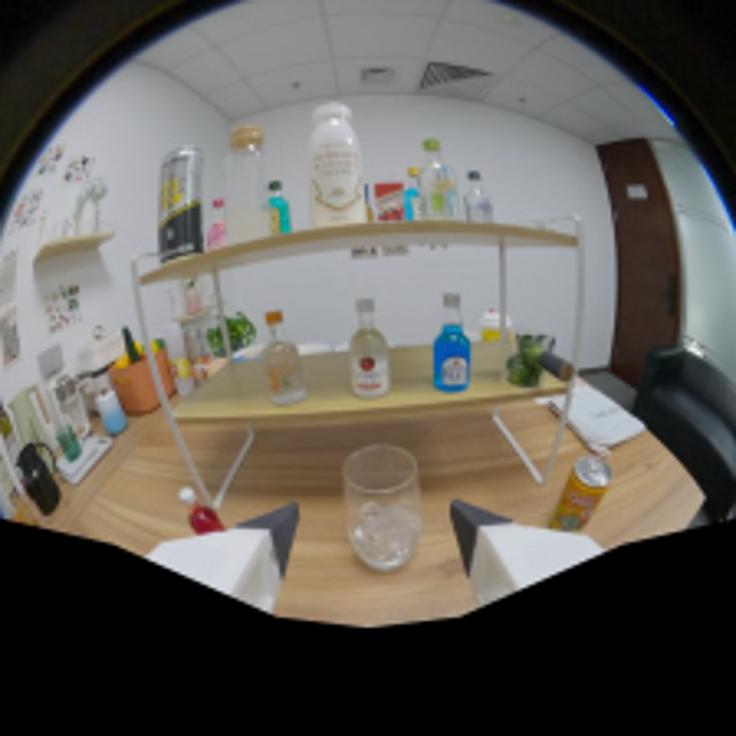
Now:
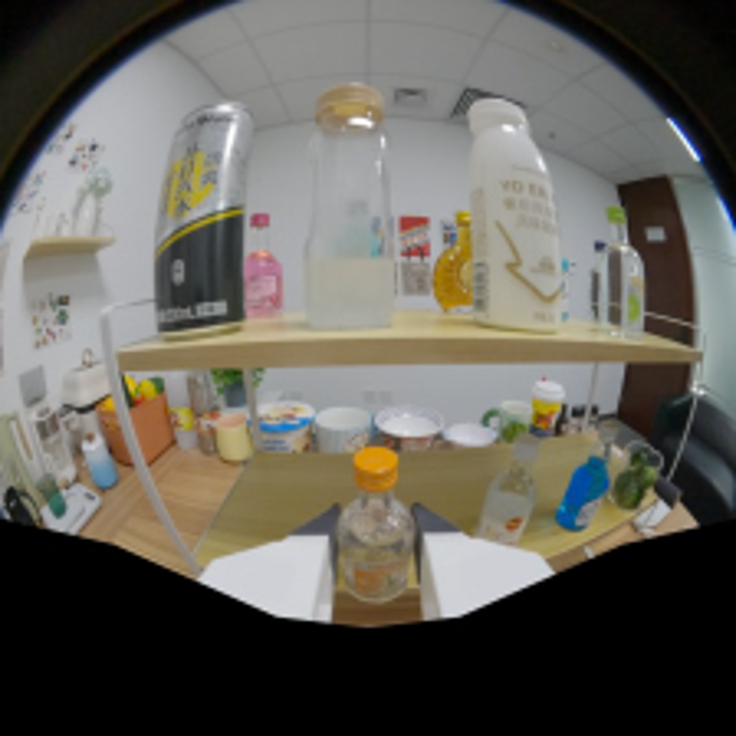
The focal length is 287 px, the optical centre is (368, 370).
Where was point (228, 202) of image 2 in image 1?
[191, 199]
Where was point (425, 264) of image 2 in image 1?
hidden
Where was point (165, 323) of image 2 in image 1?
[165, 258]
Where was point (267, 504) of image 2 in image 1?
[227, 383]
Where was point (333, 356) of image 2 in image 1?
[230, 253]
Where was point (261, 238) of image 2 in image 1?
[219, 214]
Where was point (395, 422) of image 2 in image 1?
hidden
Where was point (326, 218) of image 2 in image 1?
[231, 198]
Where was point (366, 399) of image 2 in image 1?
hidden
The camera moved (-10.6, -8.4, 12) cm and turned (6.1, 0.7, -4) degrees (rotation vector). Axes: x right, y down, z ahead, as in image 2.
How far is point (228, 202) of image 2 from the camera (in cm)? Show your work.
Match in image 1: (191, 199)
Lens distortion: too large to triangulate
Depth ~ 11.6 cm
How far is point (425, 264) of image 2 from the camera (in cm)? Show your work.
Match in image 1: hidden, so can't triangulate
Depth ~ 183.6 cm
